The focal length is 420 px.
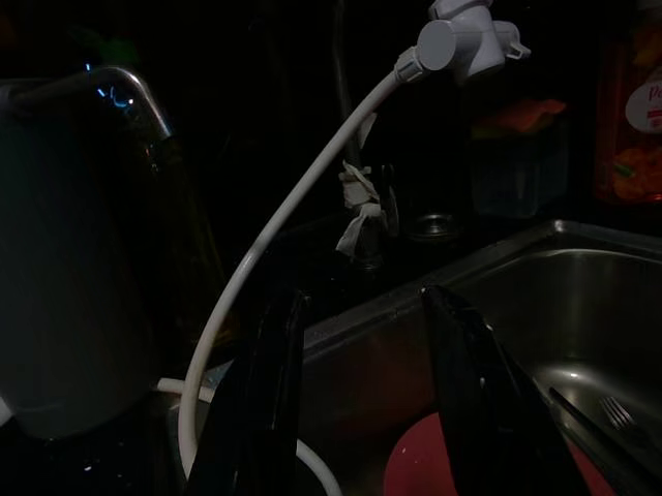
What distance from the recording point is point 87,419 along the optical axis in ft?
1.01

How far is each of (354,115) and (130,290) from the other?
0.22 meters

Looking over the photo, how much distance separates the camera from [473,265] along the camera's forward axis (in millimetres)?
484

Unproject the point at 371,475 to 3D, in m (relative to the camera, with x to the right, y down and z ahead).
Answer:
(0.043, 0.262, 0.451)

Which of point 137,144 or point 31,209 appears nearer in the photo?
point 31,209

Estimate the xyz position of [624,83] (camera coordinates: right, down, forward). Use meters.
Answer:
(0.340, -0.180, 0.482)

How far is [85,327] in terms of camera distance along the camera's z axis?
0.964 feet

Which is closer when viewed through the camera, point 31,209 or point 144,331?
point 31,209

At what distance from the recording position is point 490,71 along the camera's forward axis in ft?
0.91

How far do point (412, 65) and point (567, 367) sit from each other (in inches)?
18.04

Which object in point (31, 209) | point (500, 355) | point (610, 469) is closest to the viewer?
point (500, 355)

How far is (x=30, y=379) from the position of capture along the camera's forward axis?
11.28 inches

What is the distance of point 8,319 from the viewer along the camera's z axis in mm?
267

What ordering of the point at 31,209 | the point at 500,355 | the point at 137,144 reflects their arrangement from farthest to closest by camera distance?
the point at 137,144
the point at 31,209
the point at 500,355

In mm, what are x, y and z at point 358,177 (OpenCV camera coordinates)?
(27, -65, 443)

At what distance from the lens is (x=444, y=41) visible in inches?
9.97

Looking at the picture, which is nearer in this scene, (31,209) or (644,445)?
(31,209)

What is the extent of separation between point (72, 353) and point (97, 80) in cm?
19.3

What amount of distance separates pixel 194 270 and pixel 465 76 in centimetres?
26.3

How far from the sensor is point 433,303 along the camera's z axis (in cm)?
10.0

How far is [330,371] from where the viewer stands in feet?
1.32

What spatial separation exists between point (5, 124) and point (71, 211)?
62 mm

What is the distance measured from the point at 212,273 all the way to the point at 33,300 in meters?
0.14
